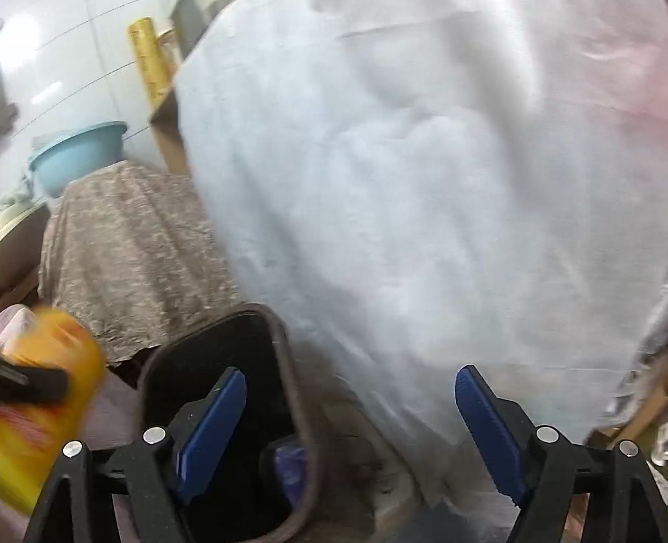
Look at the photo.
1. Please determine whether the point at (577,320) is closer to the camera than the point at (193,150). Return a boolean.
True
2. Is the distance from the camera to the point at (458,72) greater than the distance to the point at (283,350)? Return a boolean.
False
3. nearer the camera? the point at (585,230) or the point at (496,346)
The point at (585,230) is in front.
